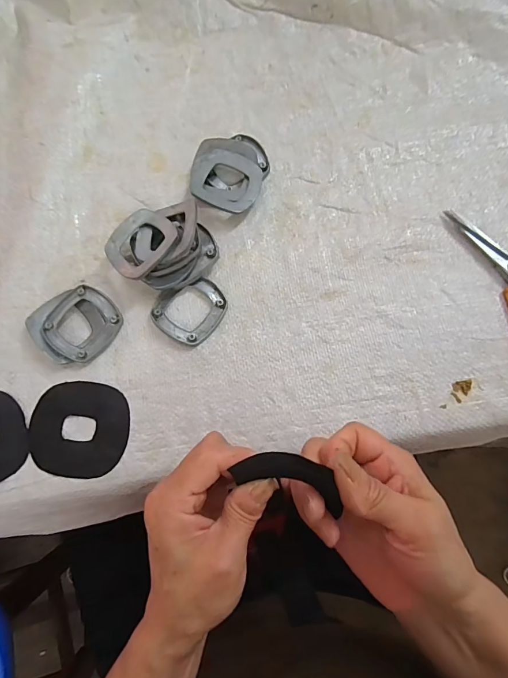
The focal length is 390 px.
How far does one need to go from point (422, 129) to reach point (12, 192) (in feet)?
1.331

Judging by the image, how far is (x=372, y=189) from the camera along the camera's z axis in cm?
38.6

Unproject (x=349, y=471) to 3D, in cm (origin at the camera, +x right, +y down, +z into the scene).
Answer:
(4.9, 6.9, 20.0)

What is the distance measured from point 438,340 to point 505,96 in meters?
0.269

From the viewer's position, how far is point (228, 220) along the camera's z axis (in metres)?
0.373

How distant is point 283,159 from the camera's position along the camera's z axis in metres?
0.392

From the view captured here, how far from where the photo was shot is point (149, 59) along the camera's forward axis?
423mm

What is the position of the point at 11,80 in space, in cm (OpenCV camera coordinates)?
(-25.8, -27.3, 41.2)

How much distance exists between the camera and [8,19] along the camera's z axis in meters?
0.425

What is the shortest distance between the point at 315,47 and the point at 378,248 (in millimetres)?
240

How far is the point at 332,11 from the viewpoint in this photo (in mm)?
430

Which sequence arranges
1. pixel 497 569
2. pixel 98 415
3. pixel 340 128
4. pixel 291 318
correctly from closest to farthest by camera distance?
pixel 98 415 < pixel 291 318 < pixel 340 128 < pixel 497 569

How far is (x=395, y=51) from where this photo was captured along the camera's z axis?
432 mm

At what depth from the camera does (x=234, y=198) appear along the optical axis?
36.6cm

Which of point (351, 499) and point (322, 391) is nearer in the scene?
point (351, 499)

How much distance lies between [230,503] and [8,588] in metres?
0.715

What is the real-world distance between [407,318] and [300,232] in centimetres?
12.4

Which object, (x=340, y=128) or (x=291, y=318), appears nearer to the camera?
(x=291, y=318)

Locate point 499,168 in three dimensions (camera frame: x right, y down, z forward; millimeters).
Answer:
(232, -161, 395)

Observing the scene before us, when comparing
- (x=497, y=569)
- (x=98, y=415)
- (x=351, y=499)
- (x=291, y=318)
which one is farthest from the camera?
(x=497, y=569)

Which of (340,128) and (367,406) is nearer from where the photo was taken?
(367,406)

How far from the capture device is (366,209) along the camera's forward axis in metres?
0.379

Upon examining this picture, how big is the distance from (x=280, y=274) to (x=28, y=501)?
11.37 inches
